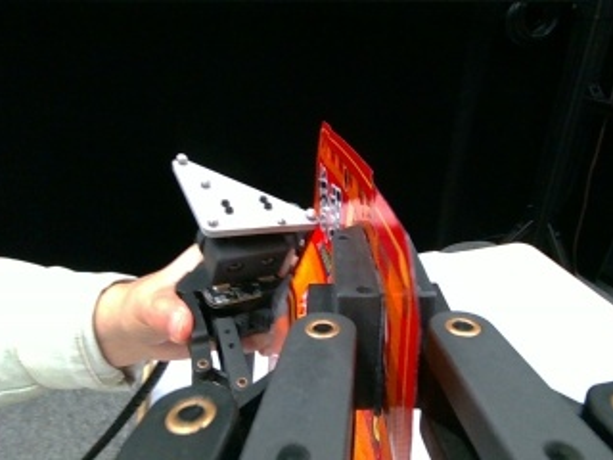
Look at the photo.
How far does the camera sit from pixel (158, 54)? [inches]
39.5 in.
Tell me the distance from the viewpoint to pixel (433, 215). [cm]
143.5 cm from the camera.
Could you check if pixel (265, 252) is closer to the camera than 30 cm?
yep
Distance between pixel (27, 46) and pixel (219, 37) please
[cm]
It's about 40.7 cm.
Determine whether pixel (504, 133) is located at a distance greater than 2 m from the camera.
nope
